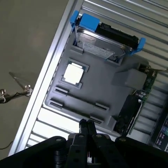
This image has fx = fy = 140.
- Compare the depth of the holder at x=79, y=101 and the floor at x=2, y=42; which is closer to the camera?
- Looking at the holder at x=79, y=101 and the floor at x=2, y=42, the camera sits closer to the holder.
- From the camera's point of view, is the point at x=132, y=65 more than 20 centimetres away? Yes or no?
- Yes.
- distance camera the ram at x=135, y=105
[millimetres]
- The ram at x=135, y=105 sits 294 millimetres from the camera.
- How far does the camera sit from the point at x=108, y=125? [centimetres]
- The depth of the point at x=108, y=125 is 36.1 centimetres.
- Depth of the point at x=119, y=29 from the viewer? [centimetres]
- The distance between the lens and the point at x=119, y=29 is 37.0 centimetres.
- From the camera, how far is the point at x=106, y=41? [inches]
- The depth of the point at x=106, y=41 is 8.5 inches.
